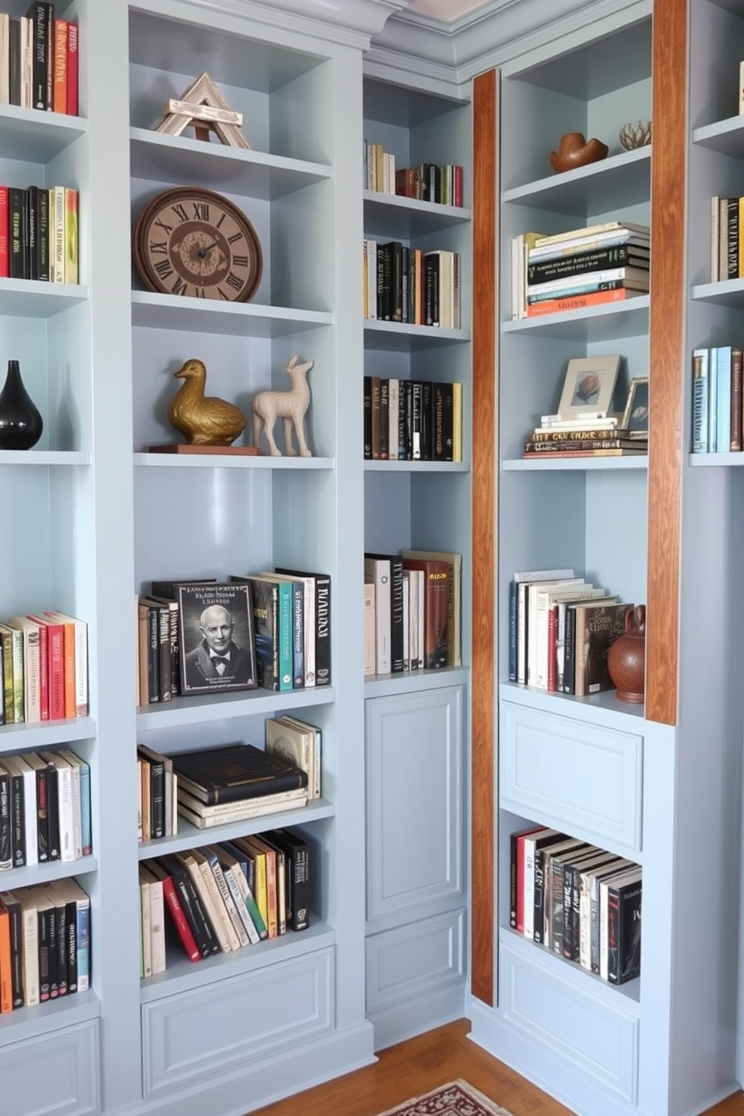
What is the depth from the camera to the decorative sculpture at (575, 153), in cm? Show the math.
Opposite edges: (550, 165), (608, 146)
True span parallel to the image plane ≈ 14.5 cm
Span in pixels = √((608 − 550)² + (165 − 146)²) = 61 px
Focal length ≈ 1000 px
Depth = focal length × true span ÷ span in pixels = 1000 × 14.5 ÷ 61 = 237.7 cm
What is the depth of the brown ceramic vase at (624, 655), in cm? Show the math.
Opposite edges: (631, 606), (630, 703)
True span parallel to the image plane ≈ 22.6 cm
Span in pixels = √((631 − 630)² + (703 − 606)²) = 97 px
Depth = focal length × true span ÷ span in pixels = 1000 × 22.6 ÷ 97 = 233.0 cm
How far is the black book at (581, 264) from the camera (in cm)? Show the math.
Opposite edges: (527, 270), (649, 256)
True span parallel to the image plane ≈ 28.8 cm
Span in pixels = √((649 − 527)² + (270 − 256)²) = 123 px
Depth = focal length × true span ÷ span in pixels = 1000 × 28.8 ÷ 123 = 234.1 cm
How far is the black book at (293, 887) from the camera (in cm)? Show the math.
Opposite edges: (282, 830), (307, 928)
True span parallel to the image plane ≈ 25.0 cm
Span in pixels = √((307 − 282)² + (928 − 830)²) = 101 px
Depth = focal length × true span ÷ span in pixels = 1000 × 25.0 ÷ 101 = 247.5 cm
